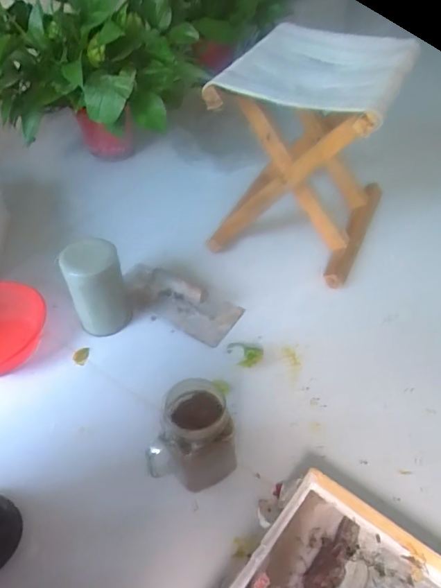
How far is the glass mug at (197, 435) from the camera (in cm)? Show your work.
Endpoints: (192, 378), (193, 492)
Actual span ≈ 13.3 cm
Apparent span = √((193 − 192)² + (492 − 378)²) = 114 px
Focal length ≈ 460 px
Depth = focal length × actual span ÷ apparent span = 460 × 13.3 ÷ 114 = 53.7 cm
